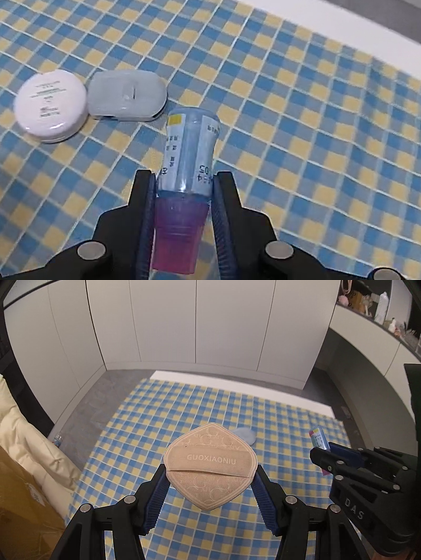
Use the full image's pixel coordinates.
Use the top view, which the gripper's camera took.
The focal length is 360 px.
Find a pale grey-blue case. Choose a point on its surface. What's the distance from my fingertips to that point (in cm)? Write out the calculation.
Where the fingertips would meet: at (181, 189), depth ≈ 12.9 cm
Pale grey-blue case: at (127, 94), depth ≈ 25.6 cm
Ahead = object depth - fingertip depth = 25.6 - 12.9 = 12.7 cm
Right of the fingertips ≈ -3.7 cm
Down from the fingertips ≈ -3.3 cm
Total distance = √(ahead² + right² + down²) = √(12.7² + (-3.7)² + (-3.3)²) = 13.6 cm
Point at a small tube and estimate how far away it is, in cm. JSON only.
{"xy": [186, 183], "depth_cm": 11.1}
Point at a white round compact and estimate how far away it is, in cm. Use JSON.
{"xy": [50, 105], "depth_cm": 24.5}
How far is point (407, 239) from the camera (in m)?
0.202
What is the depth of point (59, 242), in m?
0.208
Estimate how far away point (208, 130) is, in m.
0.120
